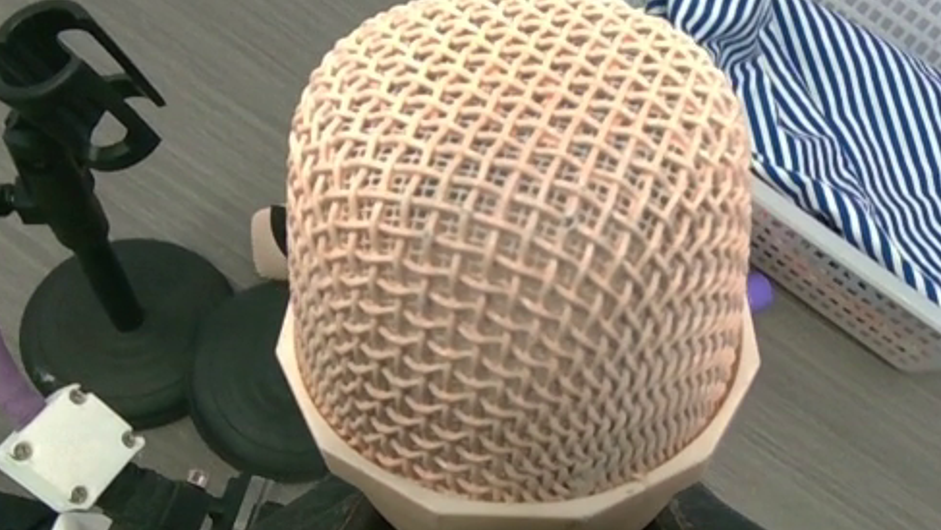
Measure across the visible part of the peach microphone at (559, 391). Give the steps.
Physical size ≈ 5.1 cm
Edge pixels: (299, 401), (749, 385)
Size in pixels = √((749 − 299)² + (401 − 385)²) = 450 px
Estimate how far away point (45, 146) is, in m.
0.295
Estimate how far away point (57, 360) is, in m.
0.434
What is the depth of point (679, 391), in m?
0.090
